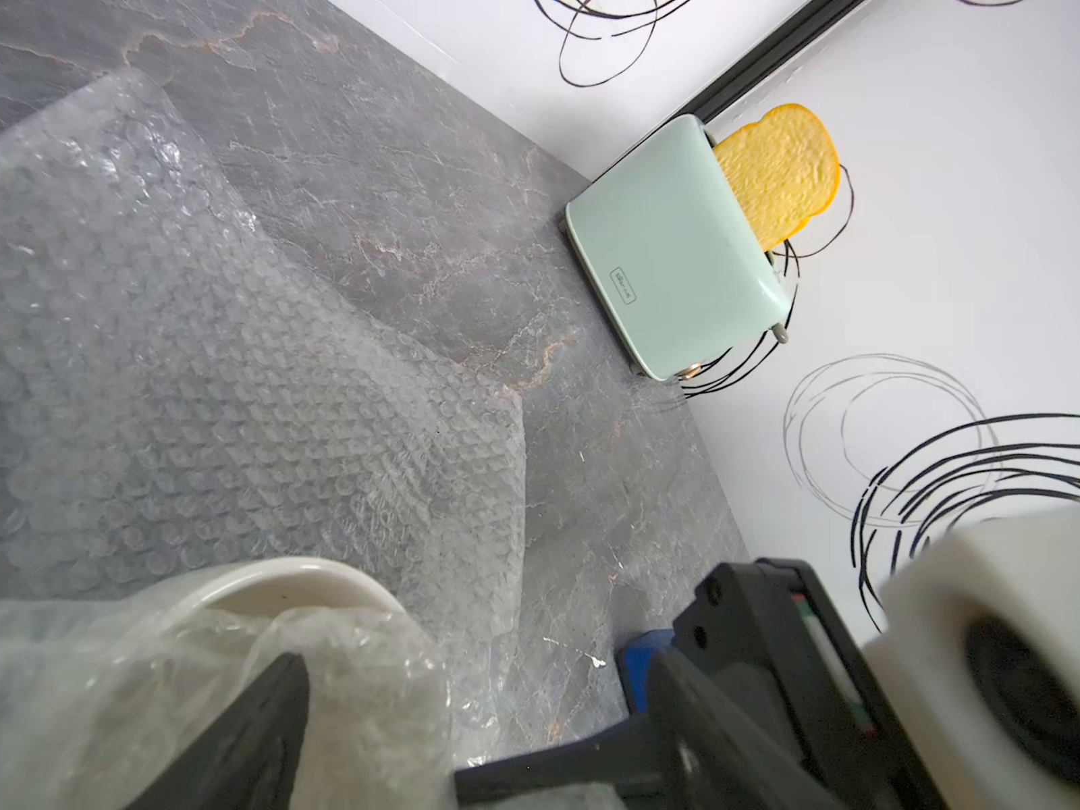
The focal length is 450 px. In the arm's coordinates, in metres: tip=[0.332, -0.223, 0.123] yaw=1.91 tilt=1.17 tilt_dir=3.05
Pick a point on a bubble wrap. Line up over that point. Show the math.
Bubble wrap: pixel (120, 406)
Where the gripper would land: (248, 674)
Error right in the picture ≈ -0.067 m
Error up in the picture ≈ 0.081 m
Picture right, in the arm's axes = (cos(yaw), sin(yaw)) = (cos(1.91), sin(1.91)) = (-0.333, 0.943)
Picture up, in the arm's axes = (-sin(yaw), cos(yaw)) = (-0.943, -0.333)
Move = error right × picture right + error up × picture up = -0.067 × (-0.333, 0.943) + 0.081 × (-0.943, -0.333) = (-0.054, -0.090) m
New position = tip + move = (0.332, -0.223) + (-0.054, -0.090) = (0.278, -0.313) m
Distance to move = √((-0.054)² + (-0.090)²) = 0.105 m
Already lined up (within 0.02 m)? 0.105 ≥ 0.02, so no
